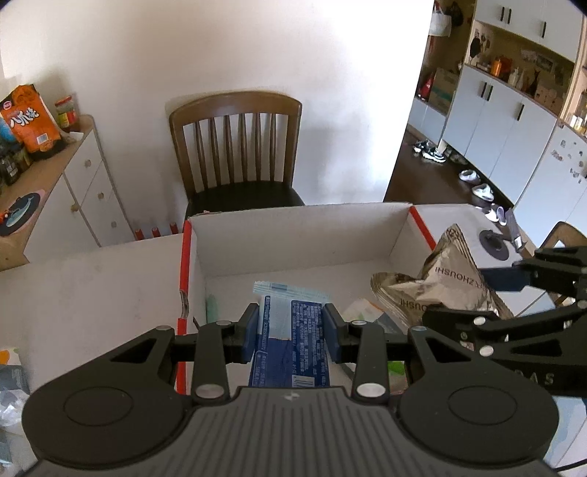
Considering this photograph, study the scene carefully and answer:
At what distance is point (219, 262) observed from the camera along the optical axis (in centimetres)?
35.6

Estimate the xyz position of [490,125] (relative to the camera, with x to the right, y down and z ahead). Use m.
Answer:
(1.635, -0.974, 1.645)

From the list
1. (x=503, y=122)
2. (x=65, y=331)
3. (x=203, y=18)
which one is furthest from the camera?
(x=503, y=122)

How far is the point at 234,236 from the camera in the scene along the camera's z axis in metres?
0.33

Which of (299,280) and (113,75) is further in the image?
(113,75)

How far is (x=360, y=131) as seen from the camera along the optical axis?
1073mm

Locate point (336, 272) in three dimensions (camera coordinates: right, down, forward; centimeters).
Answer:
(6.6, 4.1, 39.1)

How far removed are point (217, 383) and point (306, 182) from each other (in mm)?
1209

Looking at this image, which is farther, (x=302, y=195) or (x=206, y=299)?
(x=302, y=195)

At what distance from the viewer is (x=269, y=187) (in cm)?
105.1

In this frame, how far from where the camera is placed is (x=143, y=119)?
2.640 feet

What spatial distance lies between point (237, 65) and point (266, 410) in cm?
96.7

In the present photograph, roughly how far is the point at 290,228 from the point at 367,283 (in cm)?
13.9

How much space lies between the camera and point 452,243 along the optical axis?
15.3 centimetres

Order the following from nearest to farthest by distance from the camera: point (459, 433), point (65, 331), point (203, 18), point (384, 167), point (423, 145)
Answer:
point (459, 433)
point (65, 331)
point (203, 18)
point (384, 167)
point (423, 145)

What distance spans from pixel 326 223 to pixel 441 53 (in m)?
2.83

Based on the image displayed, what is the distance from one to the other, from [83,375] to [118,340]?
12.38 inches

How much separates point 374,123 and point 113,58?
104.3cm

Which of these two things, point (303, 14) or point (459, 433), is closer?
point (459, 433)

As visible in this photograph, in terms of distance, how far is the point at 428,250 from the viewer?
0.30 meters

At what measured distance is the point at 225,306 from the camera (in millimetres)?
341

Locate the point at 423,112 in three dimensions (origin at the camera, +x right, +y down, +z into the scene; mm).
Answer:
(1391, -1379, 2378)

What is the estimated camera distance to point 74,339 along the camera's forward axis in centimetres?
28.4
